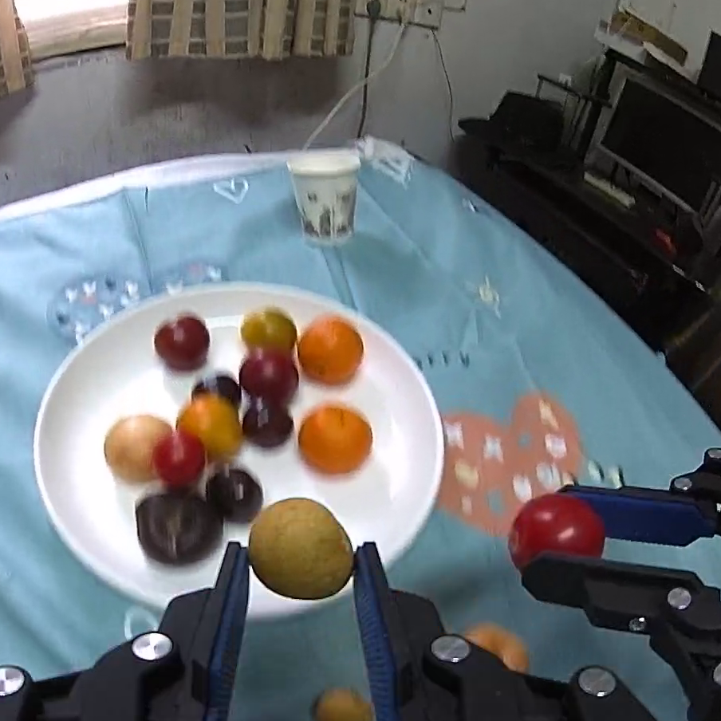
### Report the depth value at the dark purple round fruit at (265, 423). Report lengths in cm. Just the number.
29.8

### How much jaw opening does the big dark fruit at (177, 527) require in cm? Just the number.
4.6

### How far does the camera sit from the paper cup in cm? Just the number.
41.5

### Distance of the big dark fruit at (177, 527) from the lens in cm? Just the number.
24.7

